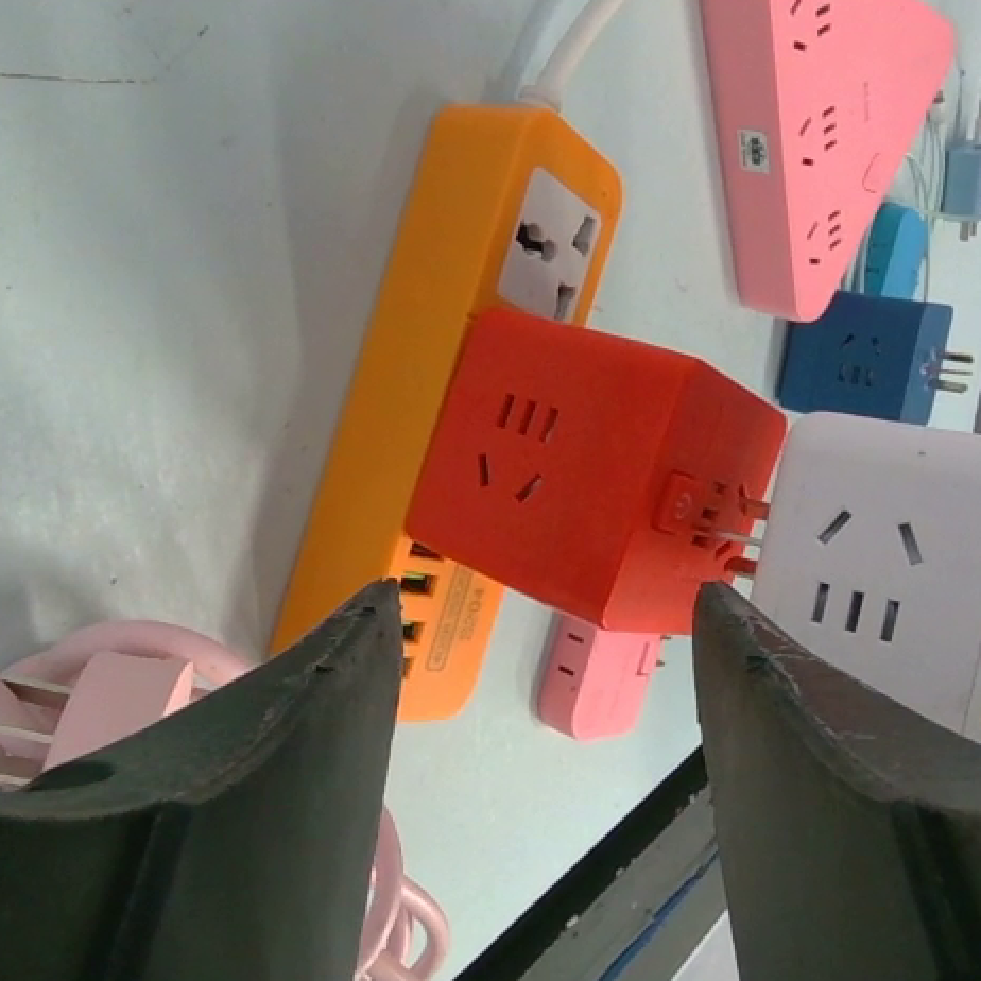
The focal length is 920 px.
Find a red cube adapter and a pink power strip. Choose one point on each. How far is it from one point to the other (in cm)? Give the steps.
Red cube adapter: at (604, 451), depth ≈ 19.0 cm
Pink power strip: at (829, 45), depth ≈ 32.3 cm
Gap across the image ≈ 17.3 cm
Depth gap = 32.3 - 19.0 = 13.3 cm
Total distance = √(gap across the image² + depth gap²) = √(17.3² + 13.3²) = 21.8 cm
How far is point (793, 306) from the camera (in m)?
0.371
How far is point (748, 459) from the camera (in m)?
0.215
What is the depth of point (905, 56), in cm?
35.8
